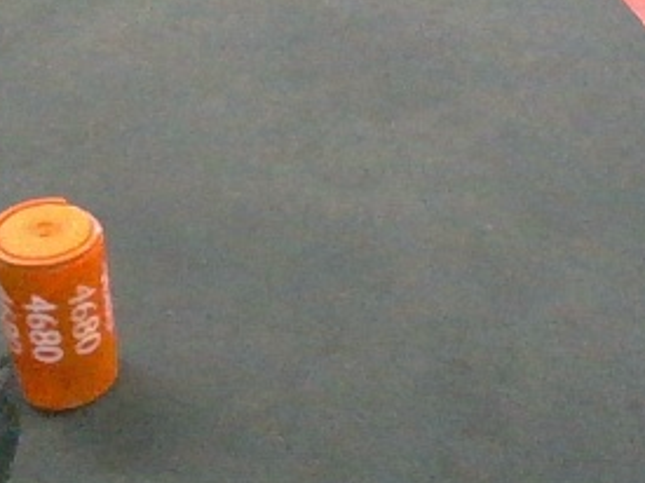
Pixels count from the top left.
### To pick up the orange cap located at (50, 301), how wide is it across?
4.3 centimetres.

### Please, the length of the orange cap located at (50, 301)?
9.0 centimetres.

